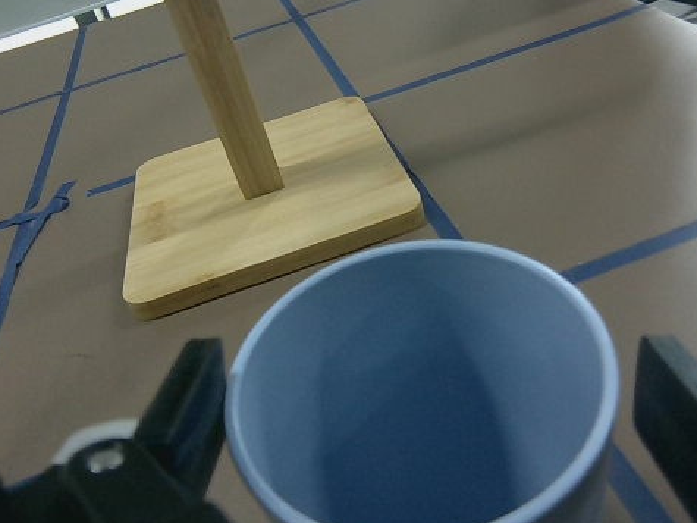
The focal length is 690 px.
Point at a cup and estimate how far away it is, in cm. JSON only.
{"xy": [423, 392], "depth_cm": 18.2}
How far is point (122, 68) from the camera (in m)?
0.69
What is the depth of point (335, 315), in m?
0.17
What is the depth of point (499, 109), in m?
0.44
